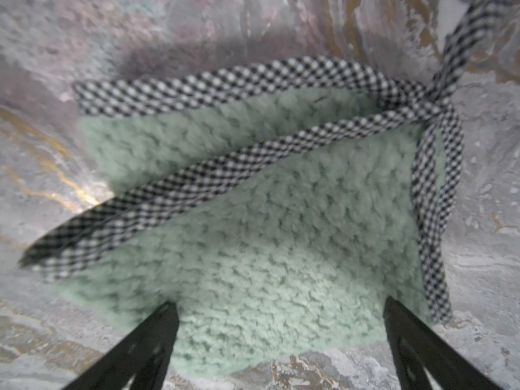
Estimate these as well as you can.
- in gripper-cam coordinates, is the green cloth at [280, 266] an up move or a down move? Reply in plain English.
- In the wrist camera image, pointing straight at the green cloth requires the gripper to move up.
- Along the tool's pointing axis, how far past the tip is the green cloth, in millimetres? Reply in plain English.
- Counting only the direction the gripper points, the green cloth is ahead of the jaw tips by 6 mm.
